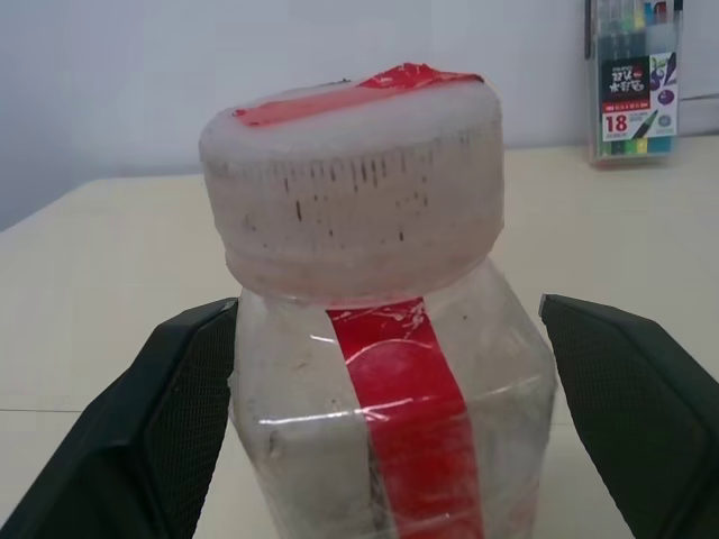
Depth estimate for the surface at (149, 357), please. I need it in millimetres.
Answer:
The camera is 69 mm from the surface at (149, 357).
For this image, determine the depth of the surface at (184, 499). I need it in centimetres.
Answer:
Roughly 6.7 cm.
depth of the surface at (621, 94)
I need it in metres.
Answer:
I'd say 0.420 m.
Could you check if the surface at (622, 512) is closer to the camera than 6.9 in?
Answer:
Yes
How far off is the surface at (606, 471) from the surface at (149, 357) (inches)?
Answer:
Close to 3.1 in.
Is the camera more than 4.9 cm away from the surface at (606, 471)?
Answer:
Yes
